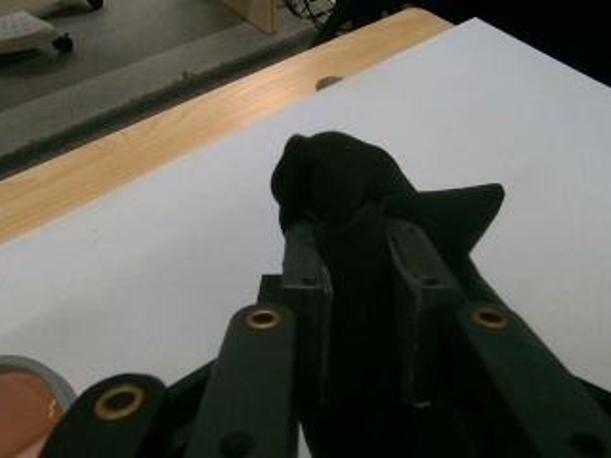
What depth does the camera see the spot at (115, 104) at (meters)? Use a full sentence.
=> The spot at (115, 104) sits 1.380m from the camera.
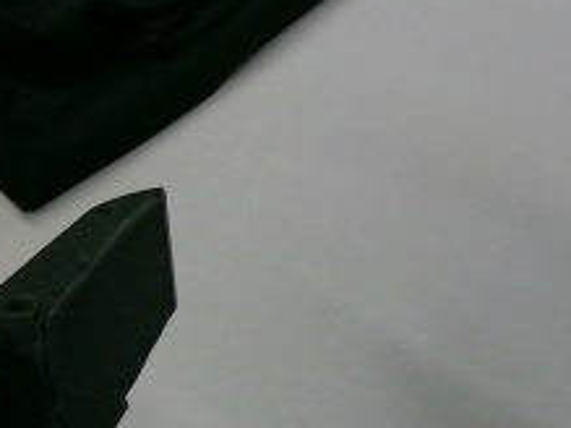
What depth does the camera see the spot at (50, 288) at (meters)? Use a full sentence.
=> The spot at (50, 288) sits 0.070m from the camera.
